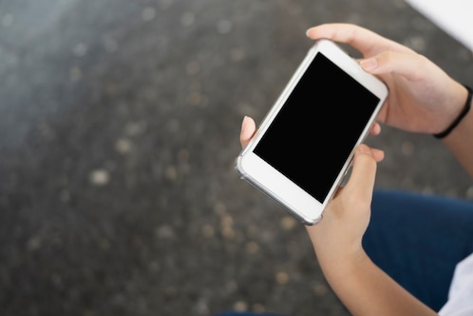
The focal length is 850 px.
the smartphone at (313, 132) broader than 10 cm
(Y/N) N.
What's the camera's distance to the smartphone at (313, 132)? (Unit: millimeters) About 694 mm.
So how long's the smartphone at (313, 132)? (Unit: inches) About 5.1 in.
